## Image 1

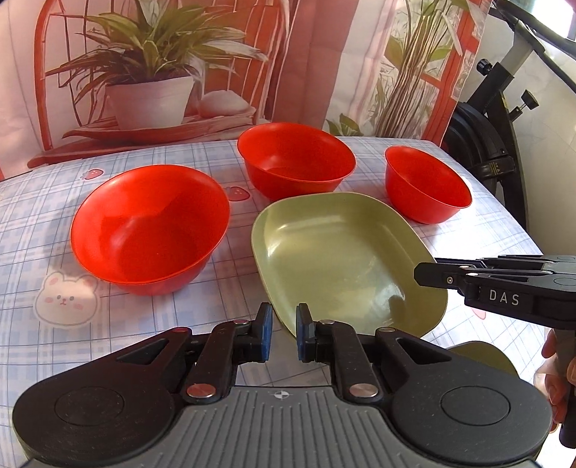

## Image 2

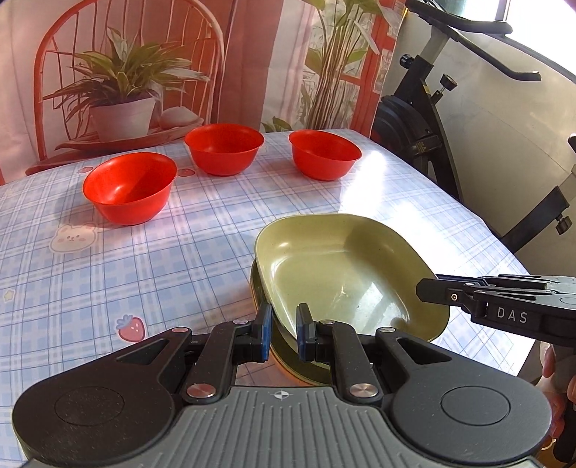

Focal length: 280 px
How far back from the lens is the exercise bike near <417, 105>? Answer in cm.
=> About 79.1 centimeters.
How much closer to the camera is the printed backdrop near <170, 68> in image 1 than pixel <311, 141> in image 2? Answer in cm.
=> 12.3 centimeters.
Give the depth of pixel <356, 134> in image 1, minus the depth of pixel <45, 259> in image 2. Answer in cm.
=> 37.6 centimeters.
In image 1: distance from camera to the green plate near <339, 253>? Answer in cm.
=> About 24.4 centimeters.
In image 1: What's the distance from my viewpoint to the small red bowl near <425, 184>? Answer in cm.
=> About 33.8 centimeters.
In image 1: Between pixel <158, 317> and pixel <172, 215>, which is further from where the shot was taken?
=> Pixel <172, 215>.
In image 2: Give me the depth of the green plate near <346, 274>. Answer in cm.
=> About 23.8 centimeters.
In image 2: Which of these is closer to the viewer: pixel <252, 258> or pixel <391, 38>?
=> Pixel <252, 258>.
